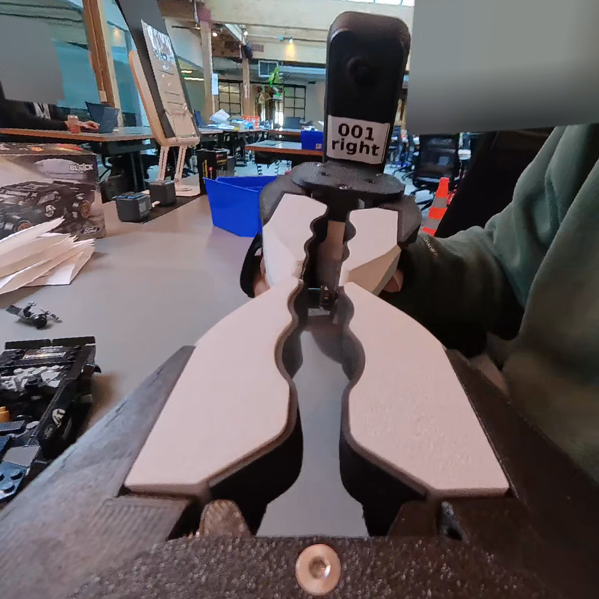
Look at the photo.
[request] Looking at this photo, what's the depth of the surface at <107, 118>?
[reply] 335.6cm
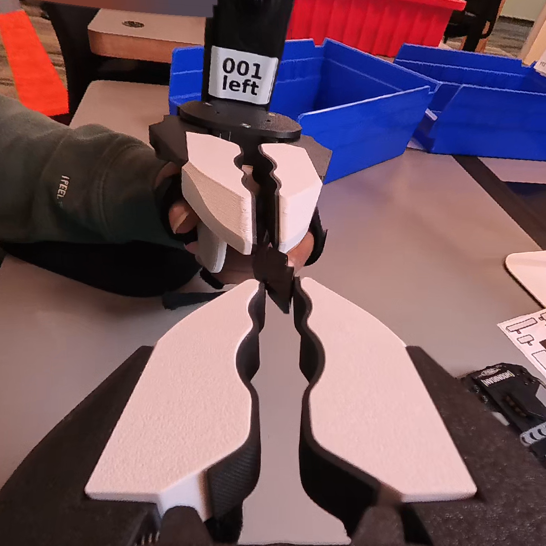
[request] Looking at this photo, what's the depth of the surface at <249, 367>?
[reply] 10.0cm
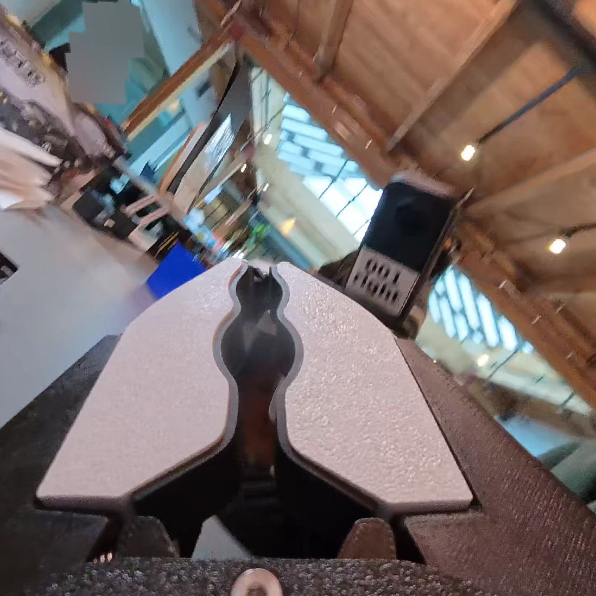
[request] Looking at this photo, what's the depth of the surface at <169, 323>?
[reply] 9.6cm
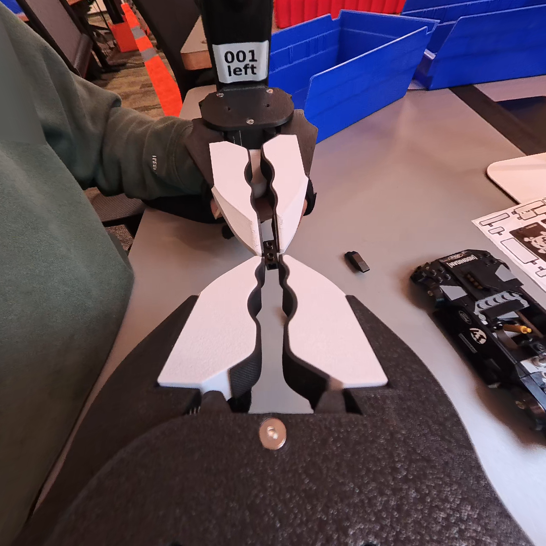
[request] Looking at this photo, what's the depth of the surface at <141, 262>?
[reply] 28.5cm
